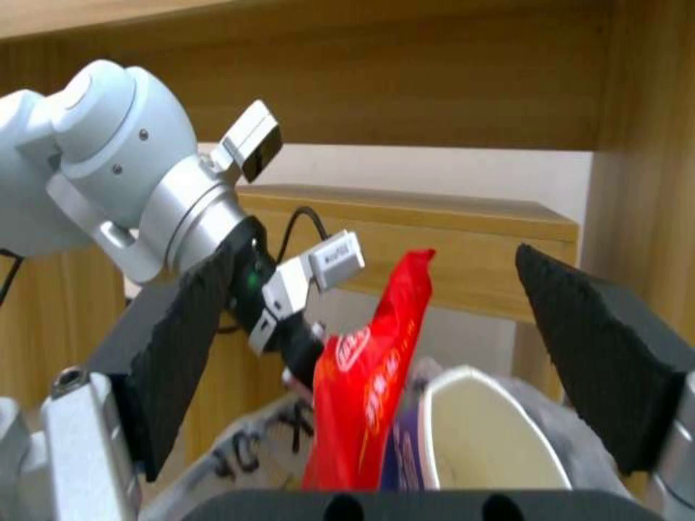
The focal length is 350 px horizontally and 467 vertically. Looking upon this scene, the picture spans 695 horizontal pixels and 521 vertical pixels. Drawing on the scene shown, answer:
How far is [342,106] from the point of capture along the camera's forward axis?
2.524ft

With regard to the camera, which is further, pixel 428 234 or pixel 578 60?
pixel 578 60

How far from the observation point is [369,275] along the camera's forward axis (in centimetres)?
45.9

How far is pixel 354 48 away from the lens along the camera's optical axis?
2.413 ft

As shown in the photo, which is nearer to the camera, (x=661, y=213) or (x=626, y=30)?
(x=661, y=213)

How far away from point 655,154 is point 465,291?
0.235 m

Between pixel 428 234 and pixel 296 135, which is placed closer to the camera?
pixel 428 234

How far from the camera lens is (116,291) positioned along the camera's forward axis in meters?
1.186

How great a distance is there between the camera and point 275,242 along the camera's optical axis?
498mm

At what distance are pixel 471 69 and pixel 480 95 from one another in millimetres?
41

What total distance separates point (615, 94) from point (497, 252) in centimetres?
32.2

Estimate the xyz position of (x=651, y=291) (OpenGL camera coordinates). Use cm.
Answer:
(32.9, -2.7, -37.6)

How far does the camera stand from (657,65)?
1.313 ft

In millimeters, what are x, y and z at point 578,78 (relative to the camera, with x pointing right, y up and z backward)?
(404, 235, -607)

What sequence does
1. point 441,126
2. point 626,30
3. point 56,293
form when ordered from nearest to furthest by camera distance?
point 626,30
point 441,126
point 56,293

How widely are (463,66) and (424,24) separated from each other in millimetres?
98

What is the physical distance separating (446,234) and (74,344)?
118.2 cm

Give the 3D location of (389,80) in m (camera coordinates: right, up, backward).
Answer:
(0.087, 0.274, -0.723)

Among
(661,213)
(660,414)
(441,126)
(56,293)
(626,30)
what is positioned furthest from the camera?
(56,293)

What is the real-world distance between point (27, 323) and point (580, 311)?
4.247 ft

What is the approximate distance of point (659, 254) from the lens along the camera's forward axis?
0.368 m

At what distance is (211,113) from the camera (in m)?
0.896

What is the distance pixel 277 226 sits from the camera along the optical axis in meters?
0.496
